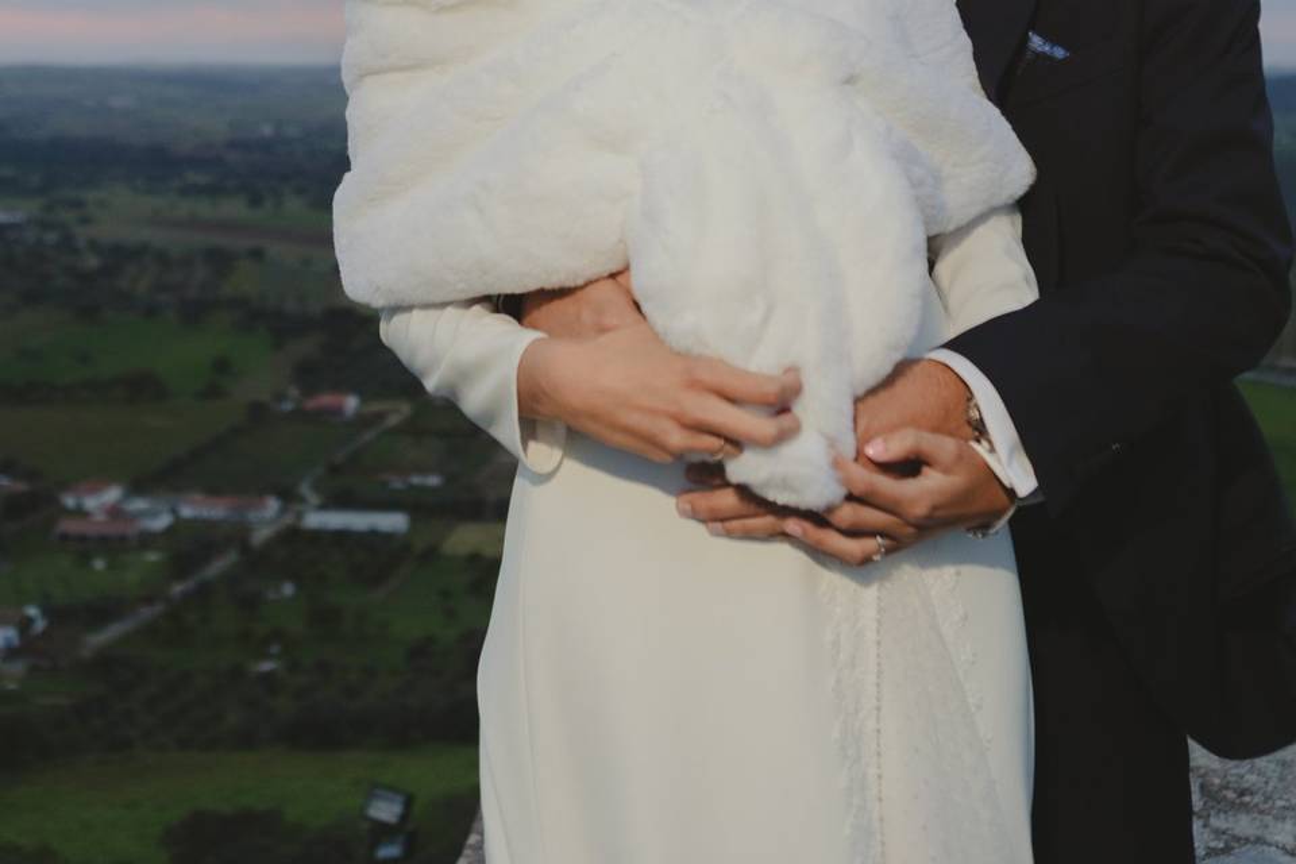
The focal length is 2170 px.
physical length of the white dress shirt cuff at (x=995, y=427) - 0.10 meters
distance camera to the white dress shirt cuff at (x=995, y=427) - 1.29 meters
